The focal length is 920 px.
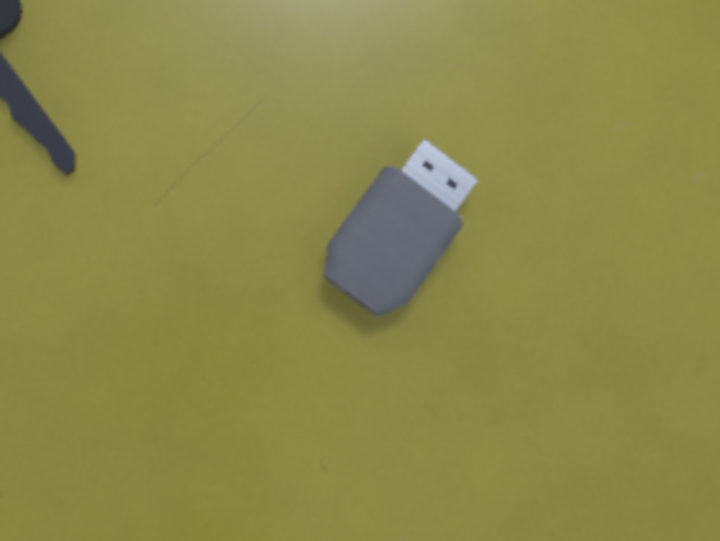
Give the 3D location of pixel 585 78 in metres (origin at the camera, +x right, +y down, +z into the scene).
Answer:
(0.050, -0.043, 0.205)

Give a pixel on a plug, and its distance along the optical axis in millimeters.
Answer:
(398, 232), 186 millimeters

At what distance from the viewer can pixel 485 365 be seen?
19.5 cm

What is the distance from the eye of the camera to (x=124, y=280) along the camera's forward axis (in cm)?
18.5

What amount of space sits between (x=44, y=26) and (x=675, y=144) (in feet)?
0.452

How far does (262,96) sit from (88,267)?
0.050m

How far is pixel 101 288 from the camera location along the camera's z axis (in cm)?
18.4

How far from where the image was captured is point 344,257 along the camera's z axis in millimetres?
184

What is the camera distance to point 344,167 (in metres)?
0.194

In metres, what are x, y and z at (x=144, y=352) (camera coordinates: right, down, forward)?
(-0.043, 0.017, 0.185)

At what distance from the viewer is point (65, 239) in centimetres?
18.4

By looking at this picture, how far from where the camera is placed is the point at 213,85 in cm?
19.2

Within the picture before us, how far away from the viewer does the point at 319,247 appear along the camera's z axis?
19.2 cm
